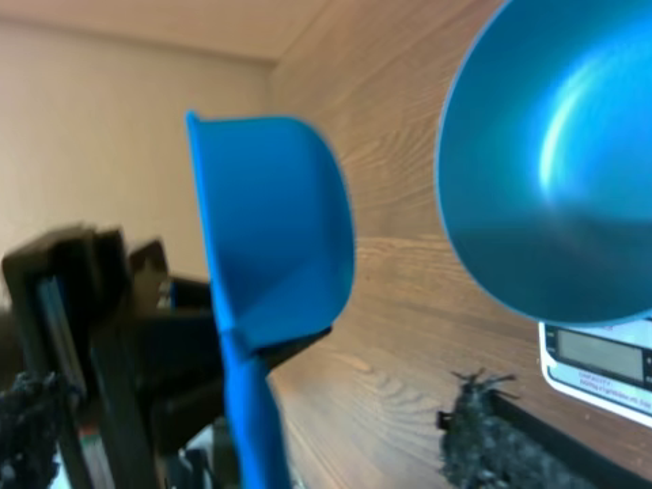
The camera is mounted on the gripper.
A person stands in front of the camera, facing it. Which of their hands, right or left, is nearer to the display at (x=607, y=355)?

left

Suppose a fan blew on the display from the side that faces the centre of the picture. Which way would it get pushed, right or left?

right

